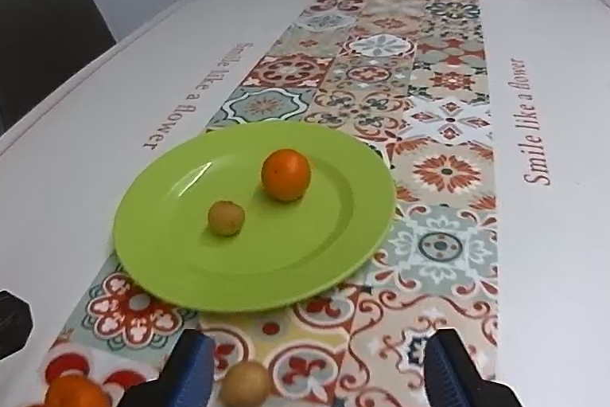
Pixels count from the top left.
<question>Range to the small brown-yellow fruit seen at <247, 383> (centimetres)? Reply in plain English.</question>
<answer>The small brown-yellow fruit seen at <247, 383> lies at roughly 25.2 centimetres from the camera.</answer>
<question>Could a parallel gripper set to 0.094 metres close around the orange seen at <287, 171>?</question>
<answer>yep</answer>
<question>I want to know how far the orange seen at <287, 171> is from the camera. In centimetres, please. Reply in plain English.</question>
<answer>The camera sees the orange seen at <287, 171> at a depth of 37.9 centimetres.</answer>
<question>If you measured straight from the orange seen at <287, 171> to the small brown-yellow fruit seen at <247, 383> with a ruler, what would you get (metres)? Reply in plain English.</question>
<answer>The small brown-yellow fruit seen at <247, 383> lies at a distance from the orange seen at <287, 171> of about 0.177 metres.</answer>
